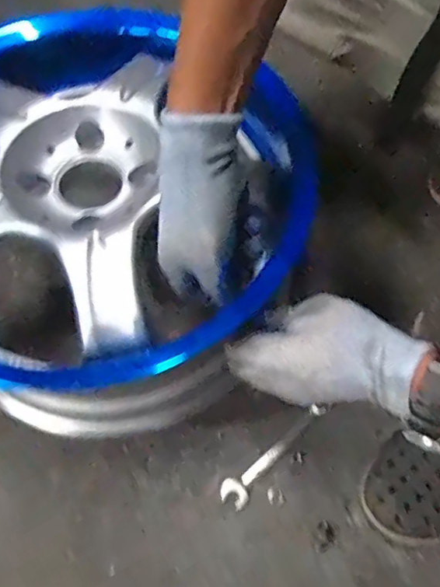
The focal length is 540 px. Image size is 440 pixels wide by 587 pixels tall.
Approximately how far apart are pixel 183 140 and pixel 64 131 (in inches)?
7.48

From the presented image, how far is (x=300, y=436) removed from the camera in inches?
21.28

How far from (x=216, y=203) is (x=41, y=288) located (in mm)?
330

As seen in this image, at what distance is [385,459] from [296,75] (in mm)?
463

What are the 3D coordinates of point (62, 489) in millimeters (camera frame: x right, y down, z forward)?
(-154, 191, 524)

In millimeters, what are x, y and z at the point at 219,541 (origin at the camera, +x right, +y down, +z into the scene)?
(-1, 228, 499)

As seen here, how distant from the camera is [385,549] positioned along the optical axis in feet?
1.64

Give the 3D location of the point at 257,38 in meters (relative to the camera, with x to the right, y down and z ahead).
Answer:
(0.025, -0.171, 0.355)

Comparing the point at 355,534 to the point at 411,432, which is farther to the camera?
the point at 355,534

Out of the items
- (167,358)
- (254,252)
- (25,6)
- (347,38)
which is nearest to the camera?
(167,358)

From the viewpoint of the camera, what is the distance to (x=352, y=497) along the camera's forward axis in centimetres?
51.9

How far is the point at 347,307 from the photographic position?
414 mm

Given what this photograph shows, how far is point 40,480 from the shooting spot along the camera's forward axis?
52.9 cm

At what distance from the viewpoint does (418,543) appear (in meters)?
0.49

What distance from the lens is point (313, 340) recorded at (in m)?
0.41

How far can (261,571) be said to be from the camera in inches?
19.33

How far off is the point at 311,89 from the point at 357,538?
518 millimetres

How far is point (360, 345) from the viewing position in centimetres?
40.2

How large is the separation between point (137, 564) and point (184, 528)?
0.05 m

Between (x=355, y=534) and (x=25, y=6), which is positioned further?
(x=25, y=6)

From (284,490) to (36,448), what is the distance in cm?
24.7

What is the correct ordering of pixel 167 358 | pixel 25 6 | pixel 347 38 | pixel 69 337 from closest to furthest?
pixel 167 358, pixel 347 38, pixel 69 337, pixel 25 6

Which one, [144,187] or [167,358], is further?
[144,187]
